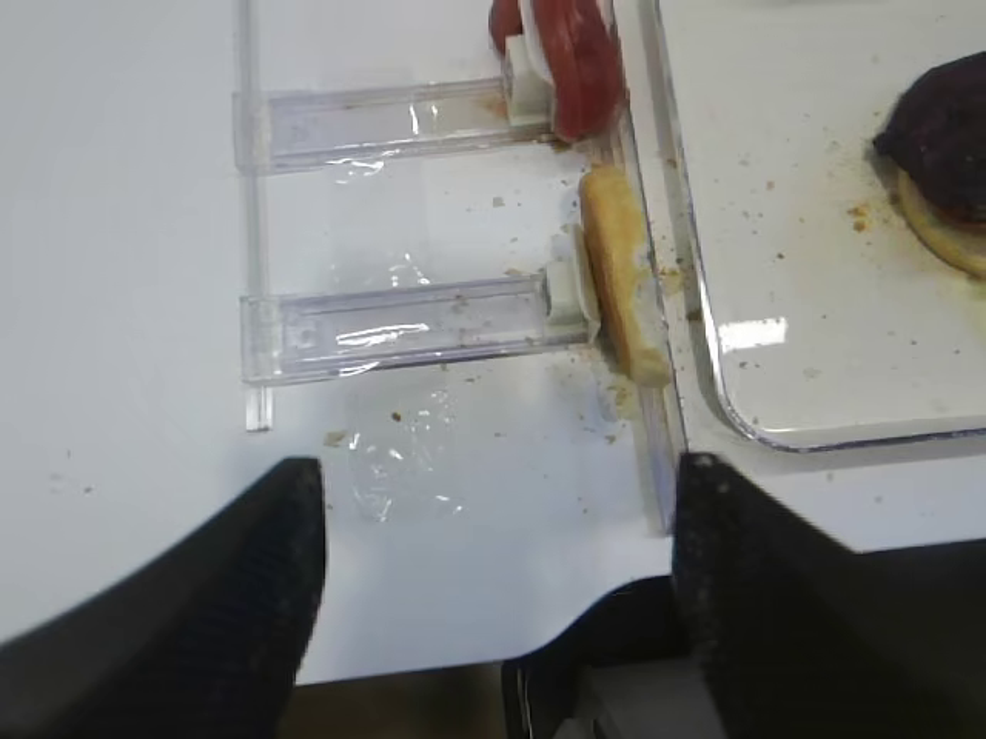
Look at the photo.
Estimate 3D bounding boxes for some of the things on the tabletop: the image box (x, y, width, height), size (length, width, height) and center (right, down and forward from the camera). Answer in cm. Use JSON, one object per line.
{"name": "clear plastic rail", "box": [242, 262, 351, 123], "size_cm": [15.2, 4.0, 4.4], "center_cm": [-3.6, -2.5, 31.8]}

